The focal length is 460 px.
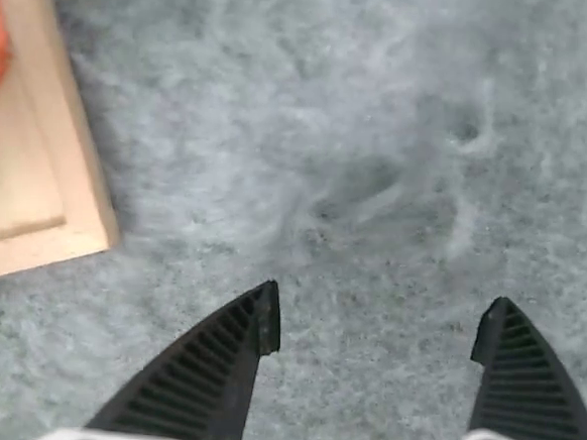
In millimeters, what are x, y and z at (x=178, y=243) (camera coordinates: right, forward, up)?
(-36, 142, -7)

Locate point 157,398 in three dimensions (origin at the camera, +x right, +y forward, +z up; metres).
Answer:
(-0.025, 0.086, -0.033)

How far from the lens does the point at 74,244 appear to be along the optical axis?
0.431 ft

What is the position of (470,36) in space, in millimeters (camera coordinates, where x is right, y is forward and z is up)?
(52, 134, 54)

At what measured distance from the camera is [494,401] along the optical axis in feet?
0.28

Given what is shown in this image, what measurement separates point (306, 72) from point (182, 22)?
38mm

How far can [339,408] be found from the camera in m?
0.15

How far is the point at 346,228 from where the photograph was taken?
0.14 m

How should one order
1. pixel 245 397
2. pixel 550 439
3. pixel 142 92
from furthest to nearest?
pixel 142 92, pixel 245 397, pixel 550 439

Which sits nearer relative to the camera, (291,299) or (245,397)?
(245,397)

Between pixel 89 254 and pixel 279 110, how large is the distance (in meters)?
0.07

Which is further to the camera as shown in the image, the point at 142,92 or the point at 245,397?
the point at 142,92

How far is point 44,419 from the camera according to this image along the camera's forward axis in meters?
0.15

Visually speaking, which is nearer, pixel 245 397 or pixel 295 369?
pixel 245 397

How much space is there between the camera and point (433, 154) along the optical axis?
139 millimetres

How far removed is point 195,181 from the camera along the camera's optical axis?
5.48 inches

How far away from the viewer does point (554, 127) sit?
139 mm

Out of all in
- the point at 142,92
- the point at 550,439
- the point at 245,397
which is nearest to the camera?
the point at 550,439

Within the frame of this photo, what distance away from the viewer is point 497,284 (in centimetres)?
14.6

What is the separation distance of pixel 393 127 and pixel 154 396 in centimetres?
9.7

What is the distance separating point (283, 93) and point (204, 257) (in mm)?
56

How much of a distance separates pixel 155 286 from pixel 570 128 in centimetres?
13.6

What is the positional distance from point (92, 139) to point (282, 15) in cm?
6.7
